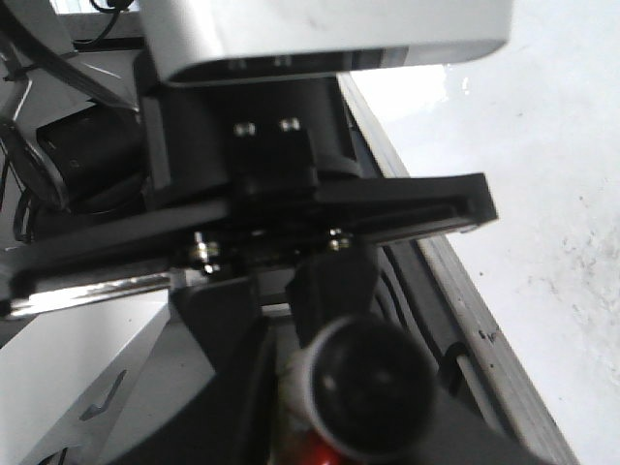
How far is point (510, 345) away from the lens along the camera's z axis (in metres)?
0.274

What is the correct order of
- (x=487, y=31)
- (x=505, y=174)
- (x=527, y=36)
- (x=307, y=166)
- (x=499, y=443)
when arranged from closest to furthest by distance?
(x=499, y=443), (x=487, y=31), (x=307, y=166), (x=505, y=174), (x=527, y=36)

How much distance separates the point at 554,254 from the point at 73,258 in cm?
25.4

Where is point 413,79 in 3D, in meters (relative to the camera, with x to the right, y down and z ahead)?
(0.097, -0.140, 0.466)

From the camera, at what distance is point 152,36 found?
89 mm

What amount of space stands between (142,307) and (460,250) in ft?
0.902

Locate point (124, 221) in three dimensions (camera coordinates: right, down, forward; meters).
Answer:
(-0.051, 0.000, 0.127)

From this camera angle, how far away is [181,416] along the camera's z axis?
0.074 m

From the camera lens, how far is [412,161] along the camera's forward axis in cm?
41.1

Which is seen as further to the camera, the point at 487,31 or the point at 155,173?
the point at 155,173

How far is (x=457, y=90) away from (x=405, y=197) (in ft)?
0.986

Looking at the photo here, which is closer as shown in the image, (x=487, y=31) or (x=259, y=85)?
(x=487, y=31)

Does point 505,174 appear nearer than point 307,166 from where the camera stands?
No

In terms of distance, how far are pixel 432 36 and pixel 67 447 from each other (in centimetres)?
46.1

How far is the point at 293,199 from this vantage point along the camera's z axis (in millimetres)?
128

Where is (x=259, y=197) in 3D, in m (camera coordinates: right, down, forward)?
(-0.013, -0.006, 0.116)

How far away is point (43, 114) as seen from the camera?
0.336m

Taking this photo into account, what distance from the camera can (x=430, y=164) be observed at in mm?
390

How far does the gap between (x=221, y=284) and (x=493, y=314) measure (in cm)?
21.2

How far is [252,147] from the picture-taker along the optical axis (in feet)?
0.401

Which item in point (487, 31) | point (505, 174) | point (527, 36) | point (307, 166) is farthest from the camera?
point (527, 36)

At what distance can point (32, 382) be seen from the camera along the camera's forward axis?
38.6 centimetres
